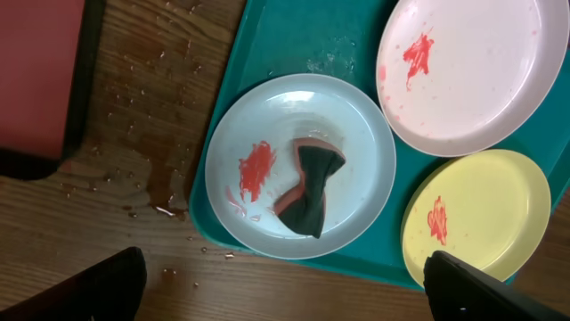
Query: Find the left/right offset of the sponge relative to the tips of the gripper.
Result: Right by 3.1 centimeters
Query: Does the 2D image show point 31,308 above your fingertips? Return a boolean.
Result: False
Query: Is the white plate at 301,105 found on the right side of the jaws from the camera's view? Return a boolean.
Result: True
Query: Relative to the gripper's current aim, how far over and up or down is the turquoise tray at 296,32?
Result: Right by 0.9 centimeters; up by 6.2 centimeters
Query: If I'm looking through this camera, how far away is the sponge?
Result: ~26.6 centimeters
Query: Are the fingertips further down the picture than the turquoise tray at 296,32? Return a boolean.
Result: True
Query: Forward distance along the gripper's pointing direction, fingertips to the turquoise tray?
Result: ~21.4 centimeters
